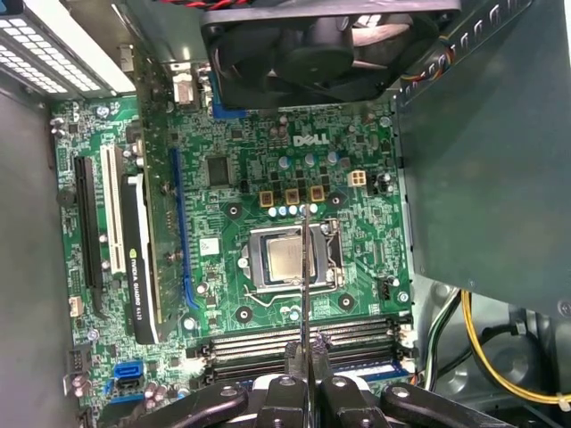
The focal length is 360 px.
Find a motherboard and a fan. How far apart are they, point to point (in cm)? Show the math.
Motherboard: pixel (187, 204), depth: about 25.3 cm
Fan: pixel (277, 57), depth: about 15.7 cm
Gap across the image: about 9.0 cm
Depth gap = 25.3 - 15.7 = 9.6 cm
Distance = sqrt(gap across the image^2 + depth gap^2) = sqrt(9.0^2 + 9.6^2) = 13.2 cm
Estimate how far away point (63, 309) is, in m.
0.240
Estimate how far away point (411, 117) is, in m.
0.252
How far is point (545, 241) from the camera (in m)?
0.146
